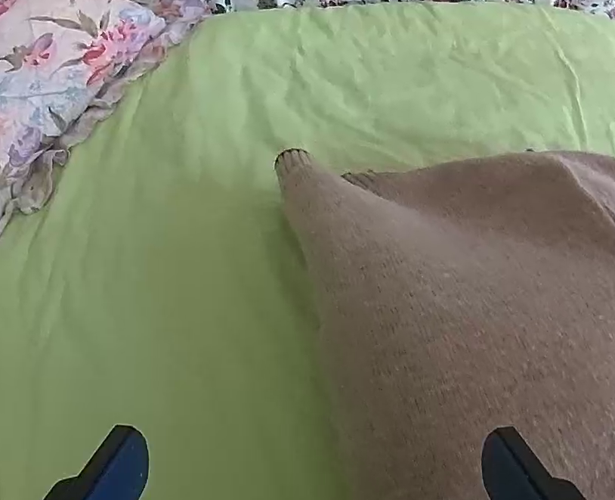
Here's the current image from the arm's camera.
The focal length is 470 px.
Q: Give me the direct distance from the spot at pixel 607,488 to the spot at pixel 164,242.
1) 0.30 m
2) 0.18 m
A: 1)
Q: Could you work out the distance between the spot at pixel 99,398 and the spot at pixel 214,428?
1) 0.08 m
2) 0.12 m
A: 1)
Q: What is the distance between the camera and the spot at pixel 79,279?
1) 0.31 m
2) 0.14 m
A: 1)
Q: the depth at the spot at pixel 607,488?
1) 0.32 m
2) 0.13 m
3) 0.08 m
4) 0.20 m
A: 2)
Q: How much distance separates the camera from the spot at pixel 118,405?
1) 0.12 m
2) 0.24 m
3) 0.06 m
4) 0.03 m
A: 2)
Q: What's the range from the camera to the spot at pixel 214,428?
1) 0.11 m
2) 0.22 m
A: 2)
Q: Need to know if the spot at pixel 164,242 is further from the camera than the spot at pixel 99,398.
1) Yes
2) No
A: 1)
